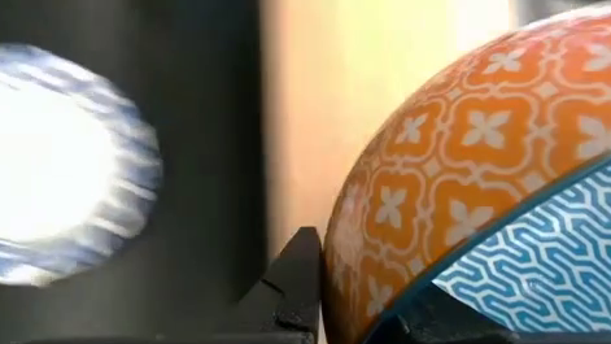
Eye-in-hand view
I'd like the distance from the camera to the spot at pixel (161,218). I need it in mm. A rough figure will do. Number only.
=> 383
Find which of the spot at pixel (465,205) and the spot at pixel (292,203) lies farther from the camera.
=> spot at pixel (292,203)
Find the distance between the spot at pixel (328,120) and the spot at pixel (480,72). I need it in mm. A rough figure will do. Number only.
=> 209
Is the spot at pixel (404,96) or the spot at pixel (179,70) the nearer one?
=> spot at pixel (404,96)
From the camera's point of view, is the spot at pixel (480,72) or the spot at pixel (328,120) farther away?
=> spot at pixel (328,120)
